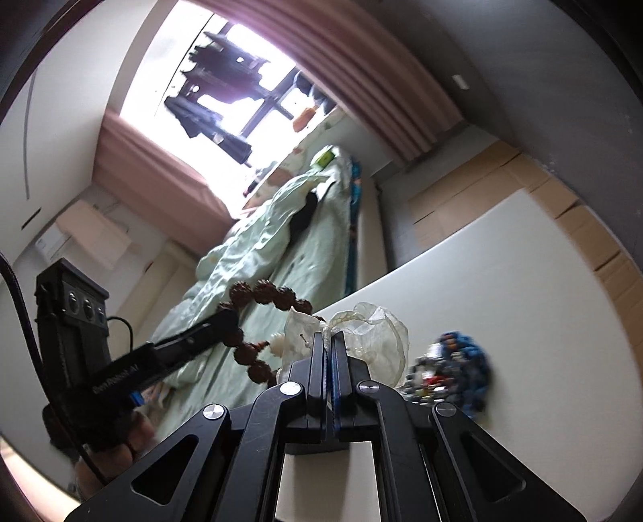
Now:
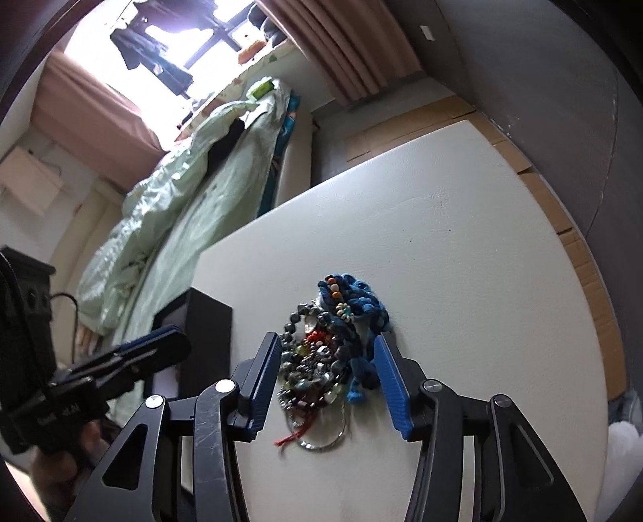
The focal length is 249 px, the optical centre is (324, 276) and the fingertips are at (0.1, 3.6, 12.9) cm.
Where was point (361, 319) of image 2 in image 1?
[469, 361]
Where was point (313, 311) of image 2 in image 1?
[429, 362]
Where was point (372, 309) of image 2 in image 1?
[476, 353]
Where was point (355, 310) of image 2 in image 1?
[465, 356]
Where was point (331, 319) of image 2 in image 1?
[447, 364]
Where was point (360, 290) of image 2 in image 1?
[465, 342]
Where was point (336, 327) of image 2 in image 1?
[451, 370]
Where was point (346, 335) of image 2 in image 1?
[459, 374]
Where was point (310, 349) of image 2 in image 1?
[428, 390]
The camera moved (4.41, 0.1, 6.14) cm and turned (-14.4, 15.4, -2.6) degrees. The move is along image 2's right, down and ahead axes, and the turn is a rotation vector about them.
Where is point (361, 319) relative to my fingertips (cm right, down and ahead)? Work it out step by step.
In image 1: (469, 361)
Lens distortion: too large to triangulate
Estimated depth ≈ 15.6 cm
Right of the camera = (x - centre x) · depth / focal length = (361 - 324) · 15.6 / 249 = 2.3 cm
Down from the camera = (y - centre y) · depth / focal length = (319 - 276) · 15.6 / 249 = 2.7 cm
Offset = (right, down, depth) - fingertips = (2.3, 2.7, 15.6) - (0.1, 3.6, 12.9) = (2.2, -0.9, 2.7) cm
Between the fingers? no
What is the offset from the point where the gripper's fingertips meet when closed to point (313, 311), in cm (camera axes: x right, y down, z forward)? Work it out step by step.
In image 1: (429, 362)
Lens distortion: too large to triangulate
Estimated depth ≈ 18.2 cm
Right of the camera = (x - centre x) · depth / focal length = (313 - 324) · 18.2 / 249 = -0.8 cm
Down from the camera = (y - centre y) · depth / focal length = (311 - 276) · 18.2 / 249 = 2.6 cm
Offset = (right, down, depth) - fingertips = (-0.8, 2.6, 18.2) - (0.1, 3.6, 12.9) = (-0.9, -1.0, 5.3) cm
Between the fingers? no
